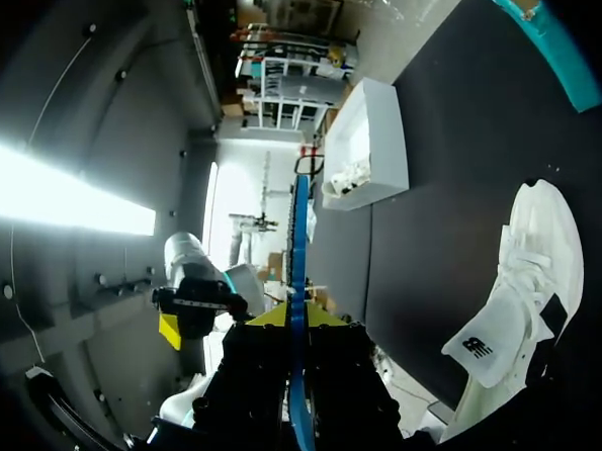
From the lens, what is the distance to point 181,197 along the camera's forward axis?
4405 millimetres

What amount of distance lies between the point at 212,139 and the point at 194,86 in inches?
59.93

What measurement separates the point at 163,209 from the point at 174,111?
2.082 meters

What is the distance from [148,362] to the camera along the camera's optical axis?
8.589 feet

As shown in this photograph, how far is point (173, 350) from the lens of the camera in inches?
146.82

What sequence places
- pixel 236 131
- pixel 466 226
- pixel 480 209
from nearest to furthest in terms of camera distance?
pixel 480 209, pixel 466 226, pixel 236 131

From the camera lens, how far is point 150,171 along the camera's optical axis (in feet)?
10.029

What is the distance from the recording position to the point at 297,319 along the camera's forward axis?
0.094 meters

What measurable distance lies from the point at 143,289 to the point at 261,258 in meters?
2.540

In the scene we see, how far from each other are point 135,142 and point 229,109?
99.72 inches

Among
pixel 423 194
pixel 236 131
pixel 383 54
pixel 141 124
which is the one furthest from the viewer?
pixel 236 131

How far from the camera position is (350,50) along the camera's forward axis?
2.442 meters

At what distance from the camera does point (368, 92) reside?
1.394 ft

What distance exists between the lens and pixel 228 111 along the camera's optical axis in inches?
173.55

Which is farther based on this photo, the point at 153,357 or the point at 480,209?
the point at 153,357

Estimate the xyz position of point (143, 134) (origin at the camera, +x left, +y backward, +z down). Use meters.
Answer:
(2.617, -2.617, -1.519)

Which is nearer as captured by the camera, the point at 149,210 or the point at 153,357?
the point at 149,210

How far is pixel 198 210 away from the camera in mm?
4470

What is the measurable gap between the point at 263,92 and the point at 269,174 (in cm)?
192.2

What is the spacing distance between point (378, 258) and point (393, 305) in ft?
0.460

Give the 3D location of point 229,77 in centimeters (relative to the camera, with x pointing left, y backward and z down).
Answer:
(179.8, -425.5, -375.6)

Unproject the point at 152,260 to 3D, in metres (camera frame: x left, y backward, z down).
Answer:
(2.795, -3.297, 0.651)

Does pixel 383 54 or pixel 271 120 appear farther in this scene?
pixel 271 120
